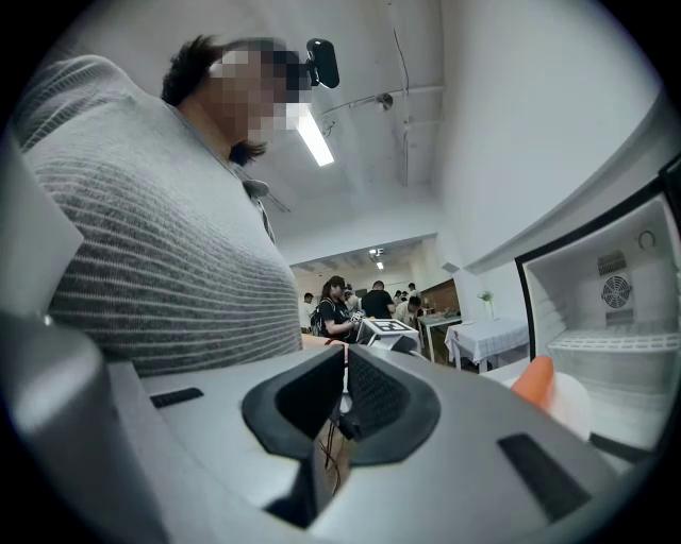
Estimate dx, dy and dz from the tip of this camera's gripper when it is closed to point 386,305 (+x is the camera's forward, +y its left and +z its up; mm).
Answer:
(2208, -637, -484)

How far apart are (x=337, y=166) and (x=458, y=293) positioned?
9.604 feet

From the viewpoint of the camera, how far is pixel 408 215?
8.897 ft

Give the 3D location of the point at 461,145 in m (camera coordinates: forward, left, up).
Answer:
(1.313, -1.344, 1.439)

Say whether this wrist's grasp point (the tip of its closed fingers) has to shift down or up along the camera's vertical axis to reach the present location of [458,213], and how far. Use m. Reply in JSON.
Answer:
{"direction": "up", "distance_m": 0.863}

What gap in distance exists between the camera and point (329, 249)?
3108mm

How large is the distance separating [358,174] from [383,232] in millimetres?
1121

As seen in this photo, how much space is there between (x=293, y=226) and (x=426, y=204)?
2.773 m

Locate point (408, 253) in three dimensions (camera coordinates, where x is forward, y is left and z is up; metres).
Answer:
(4.205, -1.741, 0.444)

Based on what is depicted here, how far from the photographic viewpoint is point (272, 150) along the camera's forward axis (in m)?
1.905

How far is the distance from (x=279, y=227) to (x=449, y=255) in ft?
11.567

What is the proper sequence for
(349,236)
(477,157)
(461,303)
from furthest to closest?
(349,236), (461,303), (477,157)

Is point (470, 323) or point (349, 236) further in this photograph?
point (349, 236)

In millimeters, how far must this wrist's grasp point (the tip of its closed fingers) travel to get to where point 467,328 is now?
1968

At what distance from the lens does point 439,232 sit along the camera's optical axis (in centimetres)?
246.3

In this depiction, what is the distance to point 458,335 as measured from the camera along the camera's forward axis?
144.6cm

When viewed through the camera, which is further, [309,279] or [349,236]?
[309,279]

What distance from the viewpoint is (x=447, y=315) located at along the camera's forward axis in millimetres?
2804

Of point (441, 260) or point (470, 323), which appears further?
point (441, 260)

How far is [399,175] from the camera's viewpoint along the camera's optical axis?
2.671m

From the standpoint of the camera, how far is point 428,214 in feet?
8.535

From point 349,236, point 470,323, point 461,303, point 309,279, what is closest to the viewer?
point 470,323

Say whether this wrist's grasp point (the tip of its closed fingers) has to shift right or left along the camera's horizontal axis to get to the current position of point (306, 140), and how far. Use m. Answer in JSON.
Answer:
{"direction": "left", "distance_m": 0.394}

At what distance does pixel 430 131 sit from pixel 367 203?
1644 millimetres

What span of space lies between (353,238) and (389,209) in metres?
0.869

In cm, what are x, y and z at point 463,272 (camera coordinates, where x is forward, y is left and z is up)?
(212.0, -181.5, -4.5)

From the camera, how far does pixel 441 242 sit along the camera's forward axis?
2.434 metres
